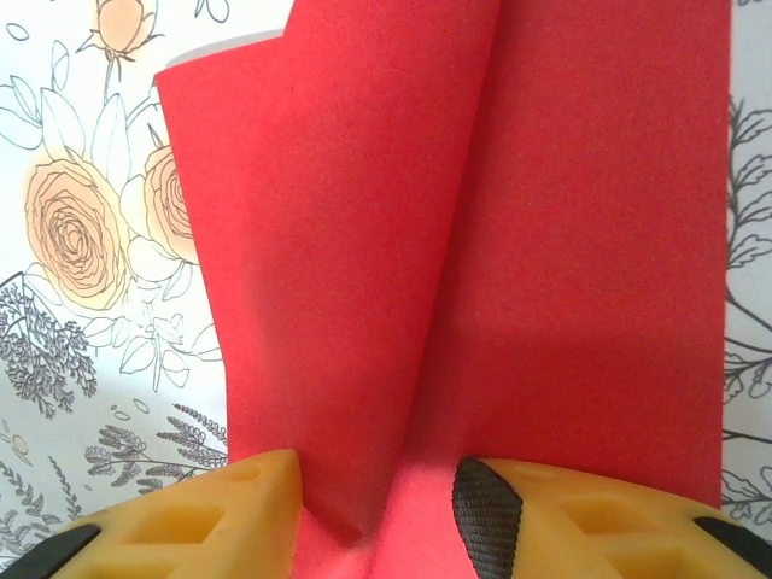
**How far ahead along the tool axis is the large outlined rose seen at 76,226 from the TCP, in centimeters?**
The large outlined rose seen at 76,226 is 4.3 centimeters ahead.

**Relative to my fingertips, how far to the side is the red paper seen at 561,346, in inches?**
Approximately 1.0 inches to the right.

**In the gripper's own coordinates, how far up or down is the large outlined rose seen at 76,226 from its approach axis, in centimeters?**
The up/down move of the end effector in its own frame that lines it up with the large outlined rose seen at 76,226 is 3.7 centimeters up.

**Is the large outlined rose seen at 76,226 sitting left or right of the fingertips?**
The answer is left.

